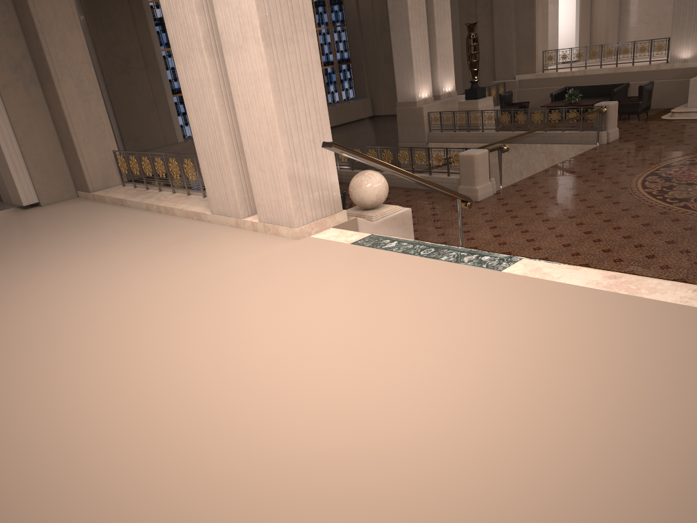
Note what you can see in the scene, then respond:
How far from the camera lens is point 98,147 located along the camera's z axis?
35.2ft

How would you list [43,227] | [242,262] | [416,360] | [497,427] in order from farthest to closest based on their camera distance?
[43,227] → [242,262] → [416,360] → [497,427]

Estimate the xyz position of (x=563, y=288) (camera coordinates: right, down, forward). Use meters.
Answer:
(1.58, 0.20, 4.45)

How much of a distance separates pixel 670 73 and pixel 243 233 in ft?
46.8

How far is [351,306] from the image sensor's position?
472 centimetres

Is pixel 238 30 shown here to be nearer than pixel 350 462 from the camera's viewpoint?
No

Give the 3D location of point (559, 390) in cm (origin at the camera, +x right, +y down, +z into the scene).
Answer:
(114, 70, 322)

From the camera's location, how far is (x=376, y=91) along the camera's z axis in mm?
24673

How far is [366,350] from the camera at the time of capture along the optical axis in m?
3.98

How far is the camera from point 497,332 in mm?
3952

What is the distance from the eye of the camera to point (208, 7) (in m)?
6.75

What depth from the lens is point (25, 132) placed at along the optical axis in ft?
34.7

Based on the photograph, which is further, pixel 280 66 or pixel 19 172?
pixel 19 172

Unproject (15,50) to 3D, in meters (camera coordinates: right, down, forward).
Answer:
(-5.44, -3.41, 10.36)

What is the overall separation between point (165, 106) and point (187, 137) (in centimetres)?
150

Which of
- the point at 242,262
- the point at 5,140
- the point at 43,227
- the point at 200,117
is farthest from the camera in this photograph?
the point at 5,140

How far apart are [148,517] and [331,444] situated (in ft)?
3.09

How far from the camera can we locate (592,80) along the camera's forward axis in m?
18.2

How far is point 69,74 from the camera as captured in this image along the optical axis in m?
10.3

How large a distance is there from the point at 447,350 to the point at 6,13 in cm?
993

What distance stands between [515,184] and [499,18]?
1045 cm

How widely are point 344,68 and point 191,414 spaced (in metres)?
22.9

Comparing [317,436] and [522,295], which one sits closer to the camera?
[317,436]
